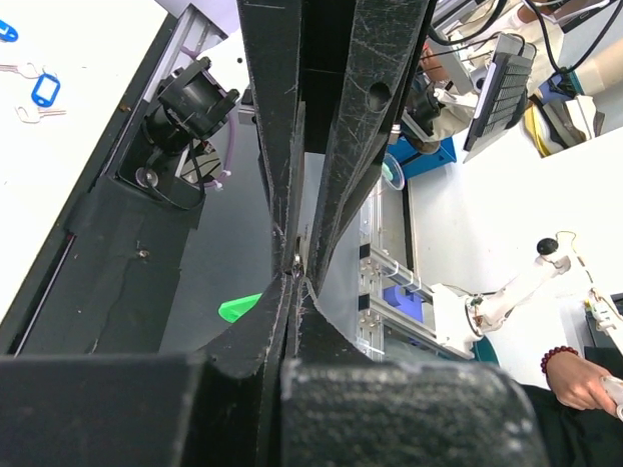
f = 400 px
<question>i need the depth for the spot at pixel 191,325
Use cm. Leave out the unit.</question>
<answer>50.2</answer>
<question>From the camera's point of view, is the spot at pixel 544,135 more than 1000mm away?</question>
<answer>yes</answer>
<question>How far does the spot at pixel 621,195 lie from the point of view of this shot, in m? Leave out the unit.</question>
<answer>1.952</answer>
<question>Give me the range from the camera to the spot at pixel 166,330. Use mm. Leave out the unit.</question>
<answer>475</answer>
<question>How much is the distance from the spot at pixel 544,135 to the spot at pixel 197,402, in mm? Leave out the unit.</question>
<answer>2768</answer>
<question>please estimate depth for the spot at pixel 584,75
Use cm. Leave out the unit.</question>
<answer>241.4</answer>
